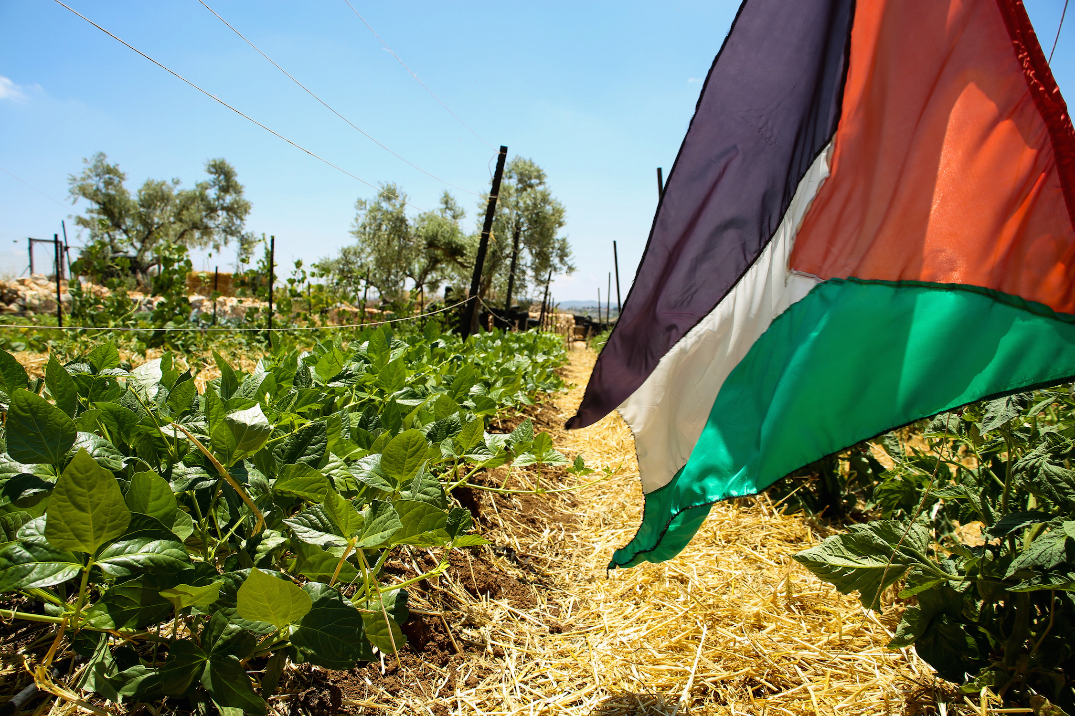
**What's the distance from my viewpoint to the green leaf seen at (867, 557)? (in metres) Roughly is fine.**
0.76 metres

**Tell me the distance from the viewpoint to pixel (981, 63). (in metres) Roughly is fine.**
0.71 metres

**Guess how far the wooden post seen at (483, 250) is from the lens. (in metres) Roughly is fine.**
4.11 metres

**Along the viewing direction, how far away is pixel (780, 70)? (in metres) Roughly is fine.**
0.81 metres

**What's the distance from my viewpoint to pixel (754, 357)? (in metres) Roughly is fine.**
0.83 metres

